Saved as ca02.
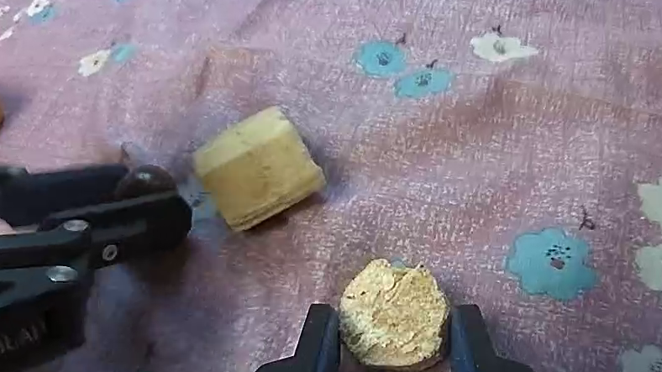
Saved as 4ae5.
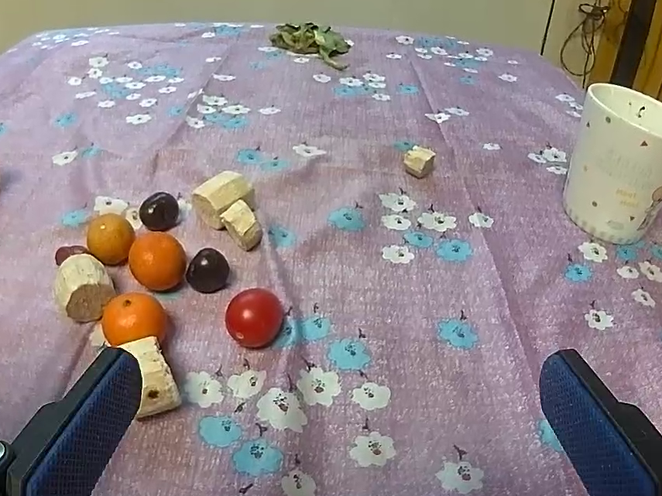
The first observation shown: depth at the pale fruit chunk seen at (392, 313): 12.0cm
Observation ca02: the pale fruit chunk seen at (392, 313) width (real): 2.6cm
